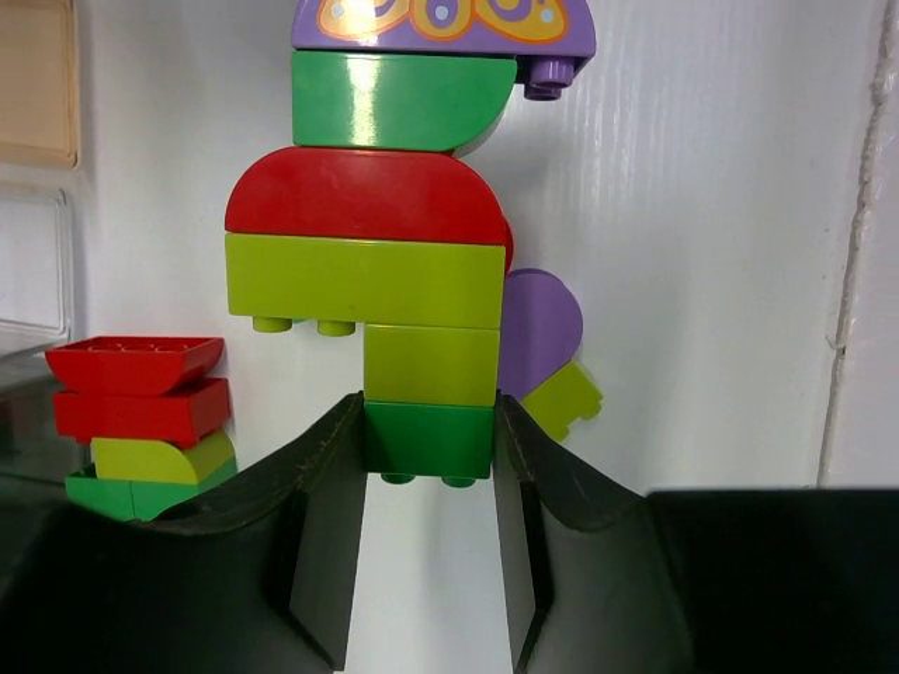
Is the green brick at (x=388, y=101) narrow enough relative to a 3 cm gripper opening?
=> yes
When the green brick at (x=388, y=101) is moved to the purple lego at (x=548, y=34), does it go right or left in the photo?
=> right
